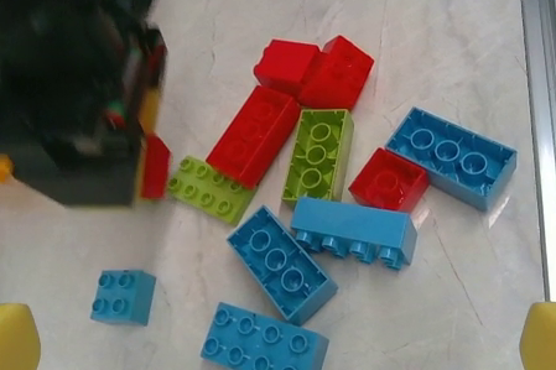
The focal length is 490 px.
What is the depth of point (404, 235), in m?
0.246
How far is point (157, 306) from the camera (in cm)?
31.6
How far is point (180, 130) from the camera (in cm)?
38.5
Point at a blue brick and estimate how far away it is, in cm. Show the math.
Location: (255, 345)
Edges: (209, 331), (320, 368)
Size in pixels = √((320 − 209)² + (368 − 331)²) = 117 px
Real size ≈ 6.6 cm
Distance from the camera = focal length × real size / size in pixels = 490 × 6.6 / 117 = 27.6 cm
